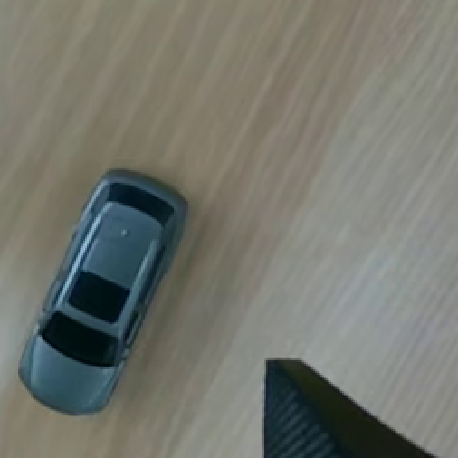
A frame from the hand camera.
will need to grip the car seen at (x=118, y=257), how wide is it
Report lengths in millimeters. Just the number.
25
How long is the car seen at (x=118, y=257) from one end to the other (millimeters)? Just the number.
68
